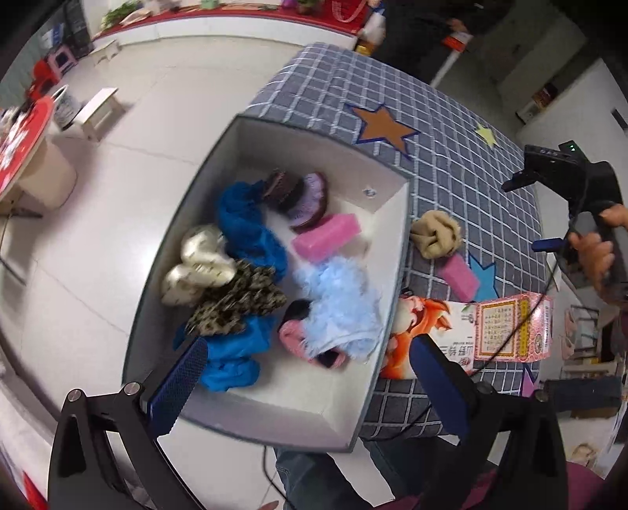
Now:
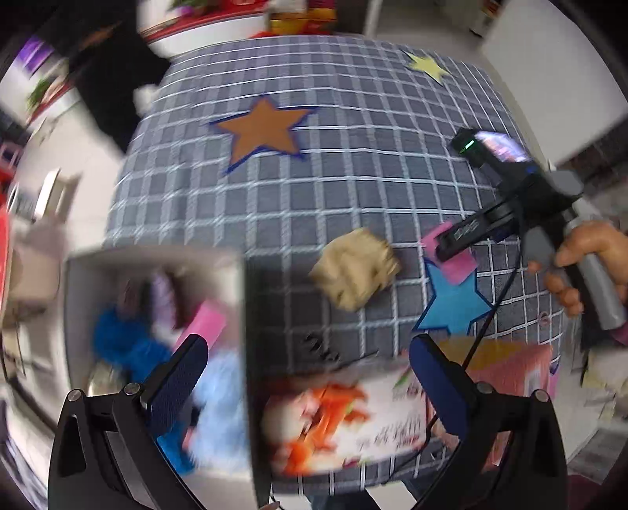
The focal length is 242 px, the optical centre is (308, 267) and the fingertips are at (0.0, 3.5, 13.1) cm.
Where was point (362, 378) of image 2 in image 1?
[442, 300]
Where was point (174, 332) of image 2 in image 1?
[291, 232]
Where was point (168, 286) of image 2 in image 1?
[322, 186]
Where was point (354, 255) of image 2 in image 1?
[442, 223]
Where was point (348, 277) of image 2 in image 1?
[437, 236]
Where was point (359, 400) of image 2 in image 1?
[445, 310]
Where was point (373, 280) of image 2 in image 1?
[453, 242]
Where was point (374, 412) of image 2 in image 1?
[451, 324]
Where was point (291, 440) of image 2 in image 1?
[400, 332]
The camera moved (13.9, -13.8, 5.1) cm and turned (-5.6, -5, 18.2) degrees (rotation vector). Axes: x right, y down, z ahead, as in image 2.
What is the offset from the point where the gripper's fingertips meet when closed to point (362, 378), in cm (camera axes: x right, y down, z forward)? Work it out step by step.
Same point in image 1: (442, 300)
Lens distortion: too large to triangulate
Estimated depth ≈ 18.3 cm
Right of the camera ≈ 4.5 cm
Down from the camera ≈ 9.3 cm
Offset = (right, down, depth) − fingertips = (4.5, 9.3, 18.3) − (0.0, 3.5, 13.1) = (4.5, 5.8, 5.2) cm
Between the fingers? no
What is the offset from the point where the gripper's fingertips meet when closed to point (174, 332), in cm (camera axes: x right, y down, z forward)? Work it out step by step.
Same point in image 1: (291, 232)
Lens distortion: too large to triangulate
Estimated depth ≈ 22.4 cm
Right of the camera ≈ -14.3 cm
Down from the camera ≈ 7.1 cm
Offset = (right, down, depth) − fingertips = (-14.3, 7.1, 22.4) − (0.0, 3.5, 13.1) = (-14.3, 3.6, 9.3) cm
Between the fingers? no
